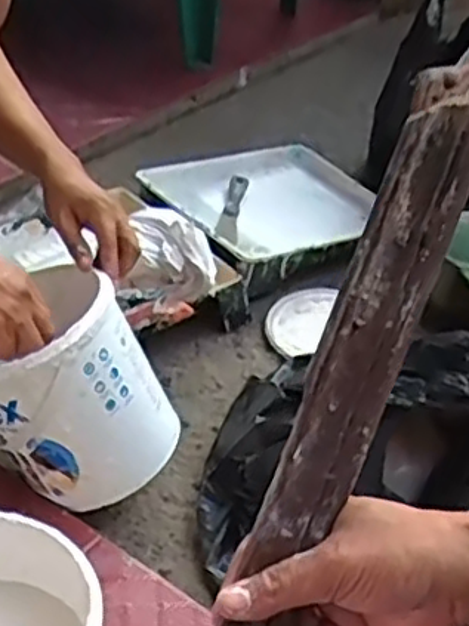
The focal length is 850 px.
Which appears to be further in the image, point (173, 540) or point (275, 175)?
point (275, 175)

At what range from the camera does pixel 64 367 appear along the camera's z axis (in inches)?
30.00

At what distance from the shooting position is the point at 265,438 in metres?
0.845

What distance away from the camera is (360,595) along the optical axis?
15.04 inches

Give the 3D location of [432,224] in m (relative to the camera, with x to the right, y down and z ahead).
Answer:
(0.097, -0.042, 0.427)

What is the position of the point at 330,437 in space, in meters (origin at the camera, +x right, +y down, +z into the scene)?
(0.047, 0.061, 0.412)

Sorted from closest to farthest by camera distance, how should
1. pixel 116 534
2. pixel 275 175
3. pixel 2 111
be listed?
pixel 116 534 < pixel 2 111 < pixel 275 175

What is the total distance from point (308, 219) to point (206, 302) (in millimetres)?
332

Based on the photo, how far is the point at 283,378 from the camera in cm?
92.0

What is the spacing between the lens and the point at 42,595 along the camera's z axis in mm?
642

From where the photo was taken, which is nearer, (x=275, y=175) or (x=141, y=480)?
(x=141, y=480)

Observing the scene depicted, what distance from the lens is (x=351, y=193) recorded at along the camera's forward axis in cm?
140.5

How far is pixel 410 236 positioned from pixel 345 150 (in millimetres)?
1211

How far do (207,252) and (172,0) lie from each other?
2.428 feet

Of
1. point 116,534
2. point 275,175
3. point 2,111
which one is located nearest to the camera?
point 116,534

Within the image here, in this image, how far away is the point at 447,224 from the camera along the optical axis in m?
0.426

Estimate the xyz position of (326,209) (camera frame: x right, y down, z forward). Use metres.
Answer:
(0.145, -0.159, 1.388)

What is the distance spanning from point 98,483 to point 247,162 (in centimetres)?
70.2

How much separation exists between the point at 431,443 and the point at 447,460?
2.5 cm

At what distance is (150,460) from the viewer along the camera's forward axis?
2.796ft

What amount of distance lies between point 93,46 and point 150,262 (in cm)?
87.6

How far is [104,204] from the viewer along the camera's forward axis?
86.5 centimetres

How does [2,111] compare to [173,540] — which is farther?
[2,111]
